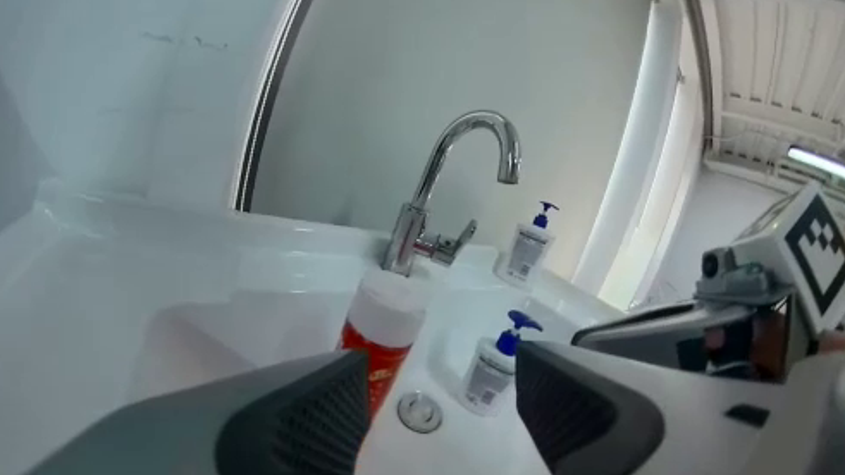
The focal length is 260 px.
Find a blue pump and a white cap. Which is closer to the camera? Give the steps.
Blue pump: at (506, 343), depth ~ 32.0 cm
White cap: at (388, 307), depth ~ 16.9 cm
Depths: 16.9 < 32.0
Closer to the camera: white cap
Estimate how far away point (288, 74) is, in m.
0.374
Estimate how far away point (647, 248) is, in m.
1.889
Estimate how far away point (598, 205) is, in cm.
131.2
